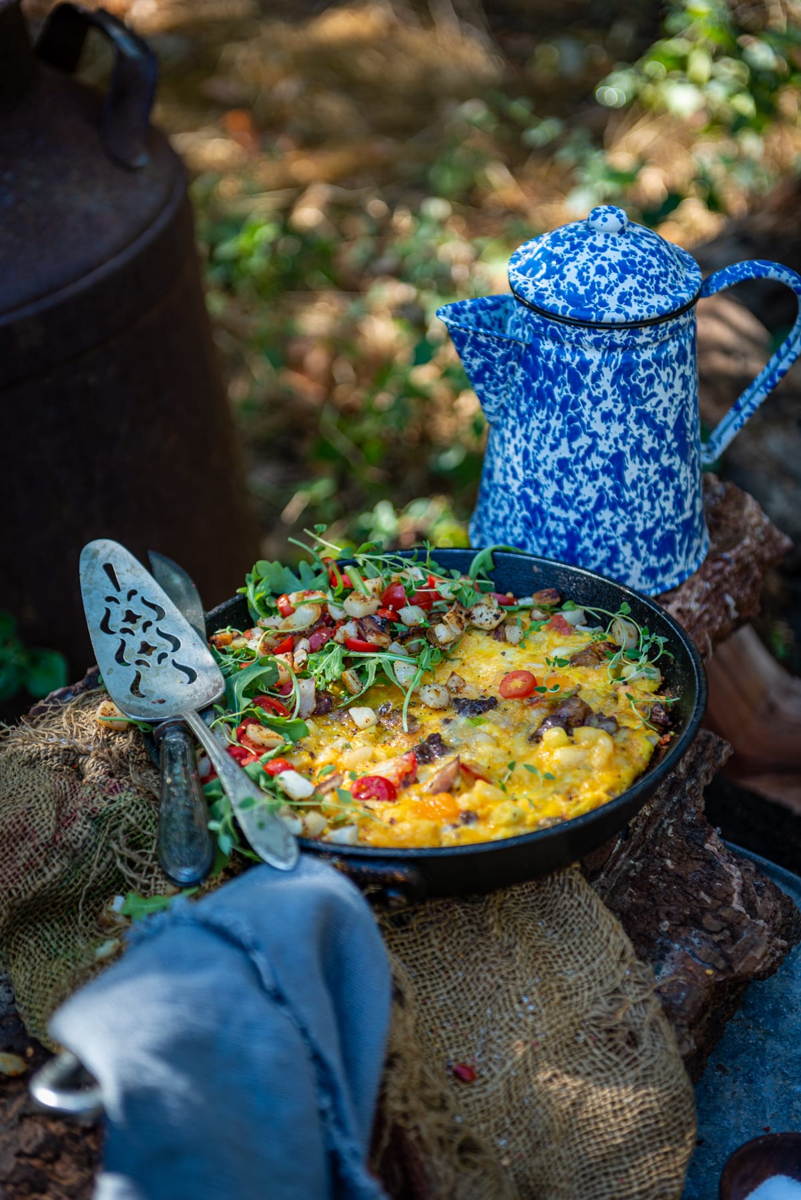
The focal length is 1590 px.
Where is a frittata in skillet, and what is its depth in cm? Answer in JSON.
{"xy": [429, 702], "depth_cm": 93.3}
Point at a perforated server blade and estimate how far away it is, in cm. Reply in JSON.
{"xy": [167, 677], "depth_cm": 93.0}
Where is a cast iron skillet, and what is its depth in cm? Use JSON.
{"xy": [542, 841], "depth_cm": 81.9}
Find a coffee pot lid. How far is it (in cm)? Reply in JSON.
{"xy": [605, 271], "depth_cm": 98.6}
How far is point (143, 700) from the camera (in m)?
0.92
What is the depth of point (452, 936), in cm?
88.5
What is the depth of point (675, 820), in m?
1.01
